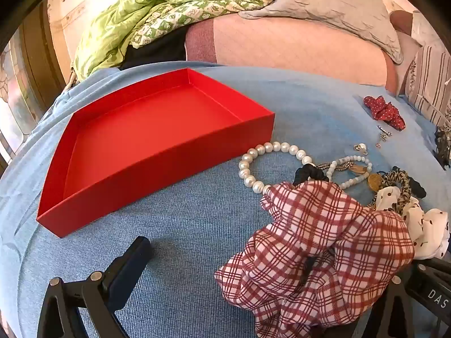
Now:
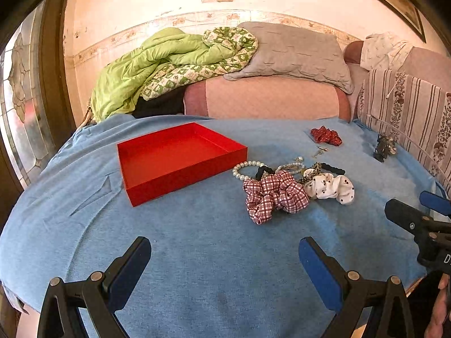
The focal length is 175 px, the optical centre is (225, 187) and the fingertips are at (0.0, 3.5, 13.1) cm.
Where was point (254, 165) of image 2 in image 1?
[285, 153]
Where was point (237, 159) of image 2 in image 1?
[254, 138]
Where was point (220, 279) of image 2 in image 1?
out of view
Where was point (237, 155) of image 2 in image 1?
[256, 129]
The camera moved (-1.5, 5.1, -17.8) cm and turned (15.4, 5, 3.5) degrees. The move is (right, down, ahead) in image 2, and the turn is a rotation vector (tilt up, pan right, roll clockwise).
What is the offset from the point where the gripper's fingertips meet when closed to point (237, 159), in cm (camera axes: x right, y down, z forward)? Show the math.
Match in image 1: (254, 138)
Lens distortion: small
Corrected for the turn = (254, 138) rotated by (-15.4, -5, -3.5) degrees = (236, 185)
Shift in y = 185 − 159 = 26 px
Pixels from centre = 185 − 187 = -2 px
Depth = (focal length × move down − pixels from centre × move ahead) ÷ shift = (175 × 5.1 − (-2) × (-17.8)) ÷ 26 = (892.5 − 35.6) ÷ 26 = 856.9 ÷ 26 = 33.0 cm
Right of the camera = (x − centre x) × depth ÷ focal length = (237 − 225) × 33.0 ÷ 175 = 2.3 cm
Down from the camera = (y − centre y) × depth ÷ focal length = (159 − 187) × 33.0 ÷ 175 = -5.3 cm
From the fingertips = (right, down, depth) − fingertips = (2.3, -5.3, 33.0) − (0.0, 3.5, 13.1) = (2.3, -8.8, 19.9) cm
Is that point where the fingertips would close? no
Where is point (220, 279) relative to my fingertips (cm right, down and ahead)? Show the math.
Match in image 1: out of view, so can't triangulate
Estimated depth ≈ 16.1 cm
Right of the camera ≈ -0.5 cm
Down from the camera ≈ 9.5 cm
From the fingertips = (right, down, depth) − fingertips = (-0.5, 9.5, 16.1) − (0.0, 3.5, 13.1) = (-0.5, 6.0, 3.0) cm
Is that point where the fingertips would close? no
